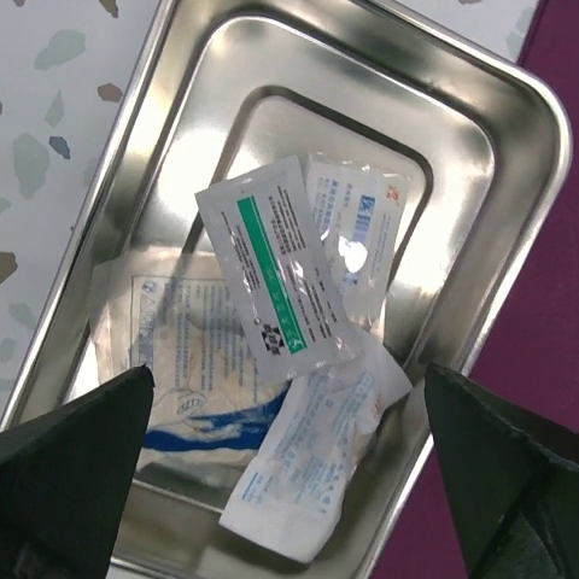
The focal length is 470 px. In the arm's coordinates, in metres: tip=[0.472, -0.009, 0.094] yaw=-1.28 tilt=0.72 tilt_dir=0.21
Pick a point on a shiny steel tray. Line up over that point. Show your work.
Shiny steel tray: pixel (244, 83)
Spot straight below the gripper: (284, 331)
Error right in the picture ≈ -0.018 m
Error up in the picture ≈ 0.108 m
Picture right, in the arm's axes = (cos(yaw), sin(yaw)) = (cos(-1.28), sin(-1.28)) = (0.287, -0.958)
Picture up, in the arm's axes = (-sin(yaw), cos(yaw)) = (0.958, 0.287)
Move = error right × picture right + error up × picture up = -0.018 × (0.287, -0.958) + 0.108 × (0.958, 0.287) = (0.098, 0.048) m
Target = tip + move = (0.472, -0.009) + (0.098, 0.048) = (0.570, 0.039) m
Length of the move = √(0.098² + 0.048²) = 0.109 m
Lined up before moving (within 0.02 m)? 0.109 ≥ 0.02, so no
